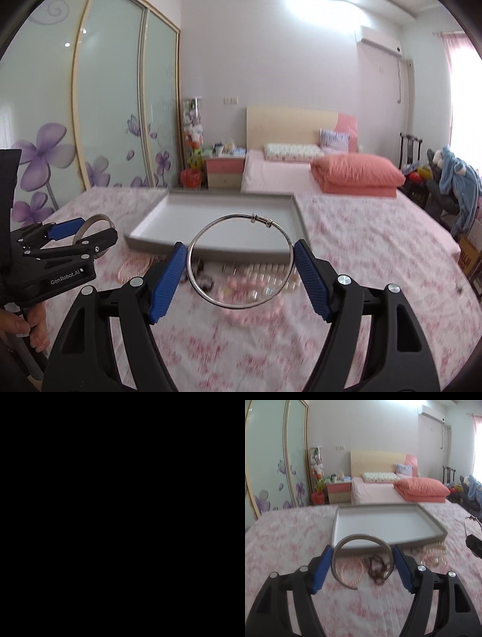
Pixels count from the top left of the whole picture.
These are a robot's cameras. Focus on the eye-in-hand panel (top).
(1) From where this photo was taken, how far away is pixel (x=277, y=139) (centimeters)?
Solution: I'd say 217.5 cm.
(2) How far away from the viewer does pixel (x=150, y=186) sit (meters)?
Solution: Depth: 1.684 m.
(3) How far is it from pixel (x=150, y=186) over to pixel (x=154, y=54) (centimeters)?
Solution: ~141.1 cm
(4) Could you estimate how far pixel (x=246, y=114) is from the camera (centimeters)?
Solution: It's 215.2 cm away.
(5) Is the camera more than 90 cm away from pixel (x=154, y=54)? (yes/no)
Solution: Yes
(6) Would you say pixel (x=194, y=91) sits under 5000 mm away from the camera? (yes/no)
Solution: Yes
